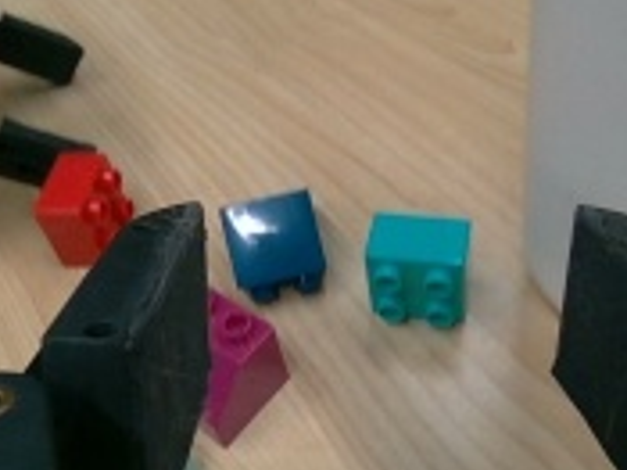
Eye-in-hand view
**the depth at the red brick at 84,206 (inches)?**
11.0 in, roughly.

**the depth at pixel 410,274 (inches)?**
9.6 in, roughly.

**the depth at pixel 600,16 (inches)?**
6.2 in, roughly.

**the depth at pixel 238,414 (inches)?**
9.4 in, roughly.

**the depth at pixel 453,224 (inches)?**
9.7 in, roughly.

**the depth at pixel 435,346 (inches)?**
10.1 in, roughly.

